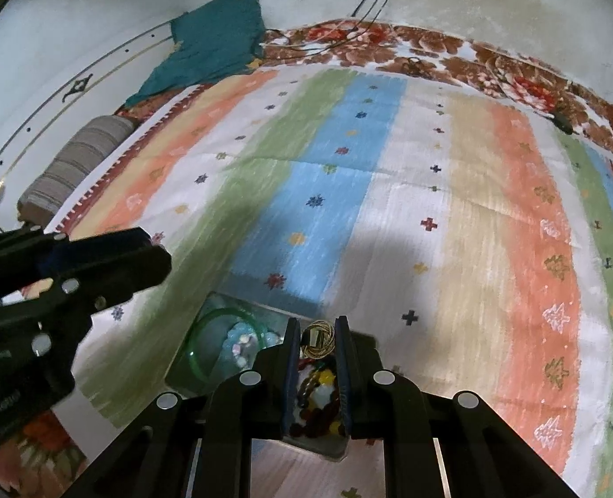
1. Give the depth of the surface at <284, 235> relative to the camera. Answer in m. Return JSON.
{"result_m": 0.314}
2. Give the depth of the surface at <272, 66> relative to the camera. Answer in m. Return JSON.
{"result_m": 0.659}
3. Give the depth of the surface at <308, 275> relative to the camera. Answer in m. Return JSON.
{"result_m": 0.282}
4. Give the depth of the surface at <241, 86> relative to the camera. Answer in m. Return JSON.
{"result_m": 0.596}
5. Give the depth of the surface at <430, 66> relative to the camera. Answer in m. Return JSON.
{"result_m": 0.556}
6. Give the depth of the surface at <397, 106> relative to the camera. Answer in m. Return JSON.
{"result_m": 0.452}
